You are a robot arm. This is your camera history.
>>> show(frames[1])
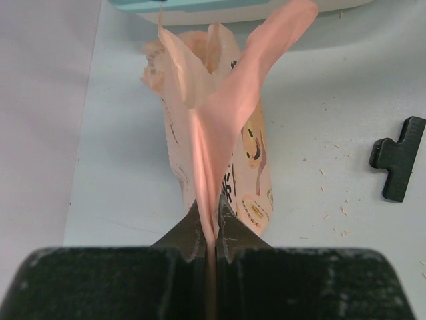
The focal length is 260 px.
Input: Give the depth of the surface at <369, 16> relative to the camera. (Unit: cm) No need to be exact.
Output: 34 cm
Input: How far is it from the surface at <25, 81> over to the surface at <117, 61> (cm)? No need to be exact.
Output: 16 cm
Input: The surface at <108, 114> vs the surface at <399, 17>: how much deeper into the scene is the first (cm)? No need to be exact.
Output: 19 cm
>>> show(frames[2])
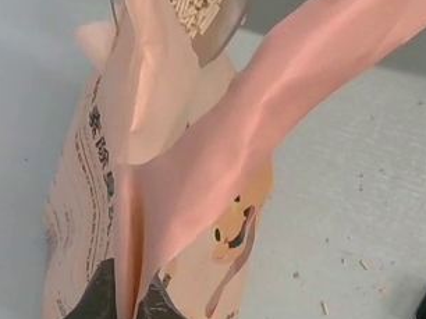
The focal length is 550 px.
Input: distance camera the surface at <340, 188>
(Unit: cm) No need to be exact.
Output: 39 cm
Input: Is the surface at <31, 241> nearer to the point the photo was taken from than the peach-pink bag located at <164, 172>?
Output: no
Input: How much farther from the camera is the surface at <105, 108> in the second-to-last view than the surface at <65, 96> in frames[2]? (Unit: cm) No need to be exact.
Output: 10 cm
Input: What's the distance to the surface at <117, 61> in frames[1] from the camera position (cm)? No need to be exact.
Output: 51 cm
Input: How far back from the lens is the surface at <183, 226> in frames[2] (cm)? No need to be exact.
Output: 10 cm
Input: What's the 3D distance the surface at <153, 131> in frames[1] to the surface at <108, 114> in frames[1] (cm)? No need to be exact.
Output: 12 cm
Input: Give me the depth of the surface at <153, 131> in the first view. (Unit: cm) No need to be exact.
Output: 46 cm
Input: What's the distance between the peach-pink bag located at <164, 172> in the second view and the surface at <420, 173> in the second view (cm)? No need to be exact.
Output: 32 cm
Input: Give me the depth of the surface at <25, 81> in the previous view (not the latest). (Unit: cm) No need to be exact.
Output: 44 cm
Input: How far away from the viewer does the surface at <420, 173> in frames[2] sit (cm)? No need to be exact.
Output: 39 cm
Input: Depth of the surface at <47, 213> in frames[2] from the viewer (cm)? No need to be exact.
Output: 38 cm
